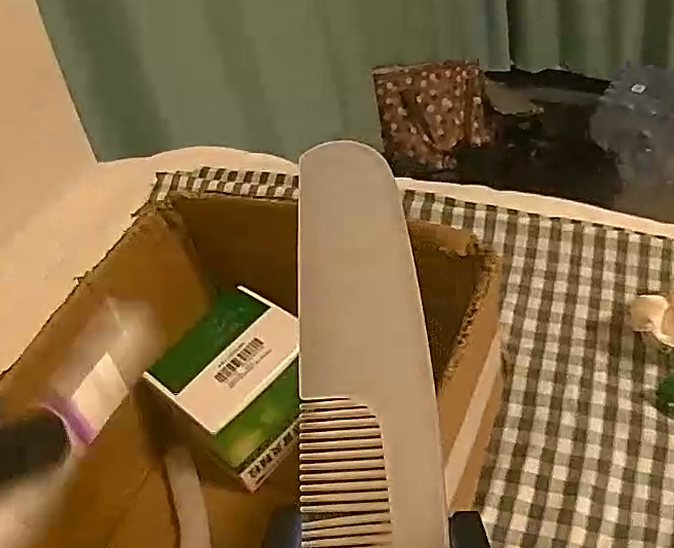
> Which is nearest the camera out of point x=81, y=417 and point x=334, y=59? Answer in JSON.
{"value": "point x=81, y=417"}
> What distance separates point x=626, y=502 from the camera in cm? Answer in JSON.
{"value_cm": 33.9}
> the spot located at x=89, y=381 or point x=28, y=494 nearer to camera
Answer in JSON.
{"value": "point x=28, y=494"}
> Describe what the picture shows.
A pale comb is held up in front of an open cardboard box containing a green and white carton, on a checkered tablecloth with a green curtain behind.
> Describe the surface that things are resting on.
Things are resting on a table covered with a dark and white checkered cloth.
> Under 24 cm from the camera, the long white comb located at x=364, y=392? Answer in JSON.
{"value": true}
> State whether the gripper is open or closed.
The gripper appears to be partly open, with its jaws on either side of the comb's lower end.
